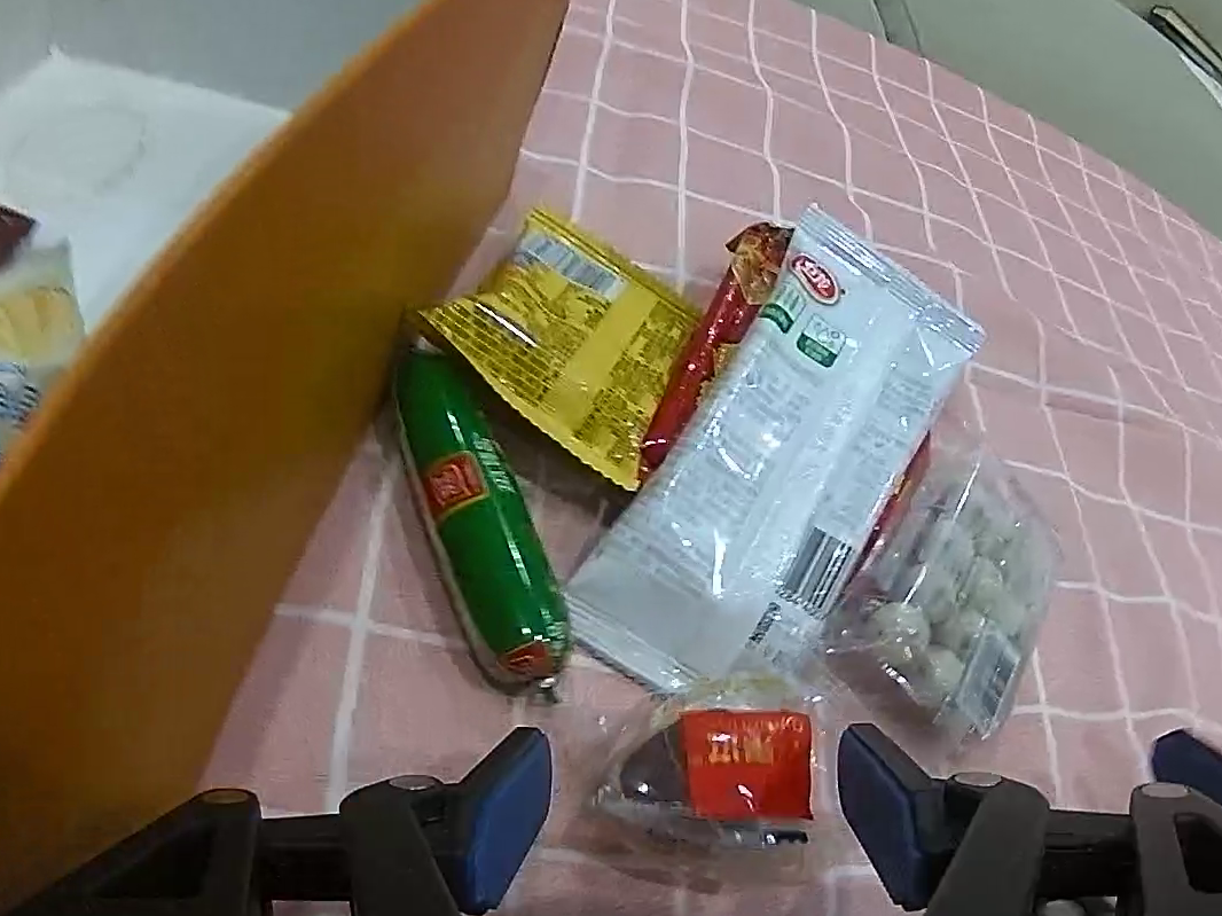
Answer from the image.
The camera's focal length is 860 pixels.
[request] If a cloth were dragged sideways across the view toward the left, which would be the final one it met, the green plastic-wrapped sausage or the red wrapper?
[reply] the green plastic-wrapped sausage
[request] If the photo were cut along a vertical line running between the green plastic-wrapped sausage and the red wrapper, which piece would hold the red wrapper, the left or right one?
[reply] right
